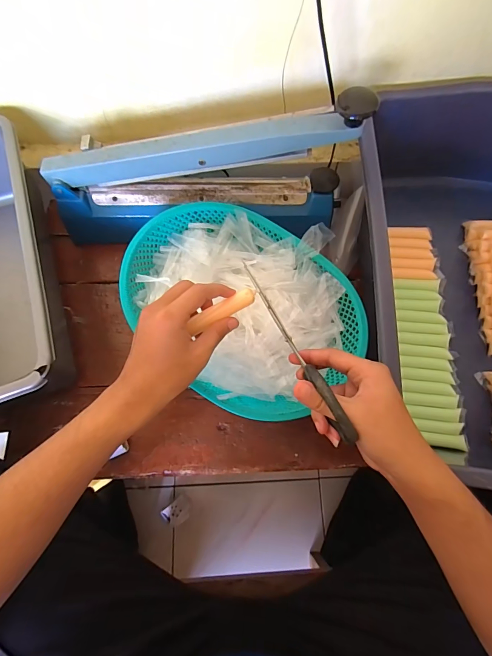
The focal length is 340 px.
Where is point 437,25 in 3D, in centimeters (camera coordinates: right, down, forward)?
(23.7, -37.5, 42.5)

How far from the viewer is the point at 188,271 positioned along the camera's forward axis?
42.3 cm

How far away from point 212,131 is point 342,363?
1.067 ft

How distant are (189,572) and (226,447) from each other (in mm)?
383

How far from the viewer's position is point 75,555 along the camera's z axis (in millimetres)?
427

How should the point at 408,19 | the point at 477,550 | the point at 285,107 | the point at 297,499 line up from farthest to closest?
the point at 297,499, the point at 285,107, the point at 408,19, the point at 477,550

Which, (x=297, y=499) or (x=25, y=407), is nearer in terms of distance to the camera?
(x=25, y=407)

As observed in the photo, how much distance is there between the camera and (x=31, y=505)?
0.270 metres

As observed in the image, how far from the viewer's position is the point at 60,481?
0.282 meters

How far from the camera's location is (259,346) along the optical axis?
433 mm

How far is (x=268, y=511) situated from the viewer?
716 millimetres

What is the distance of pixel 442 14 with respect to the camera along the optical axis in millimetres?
415

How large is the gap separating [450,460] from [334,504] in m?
0.325

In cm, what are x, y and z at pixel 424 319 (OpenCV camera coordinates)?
(27.2, -1.2, 52.4)

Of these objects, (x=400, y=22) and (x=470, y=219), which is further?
(x=470, y=219)

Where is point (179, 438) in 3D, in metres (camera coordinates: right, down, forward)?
(-0.089, 0.148, 0.461)

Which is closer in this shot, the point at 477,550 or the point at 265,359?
the point at 477,550

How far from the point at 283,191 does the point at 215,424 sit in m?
0.339

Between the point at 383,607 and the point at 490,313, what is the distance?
0.419 m

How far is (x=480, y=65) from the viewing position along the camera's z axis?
18.45 inches

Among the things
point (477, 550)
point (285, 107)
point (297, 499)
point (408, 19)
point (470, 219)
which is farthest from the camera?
point (297, 499)

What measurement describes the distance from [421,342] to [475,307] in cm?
9.9

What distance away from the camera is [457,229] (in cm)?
56.8
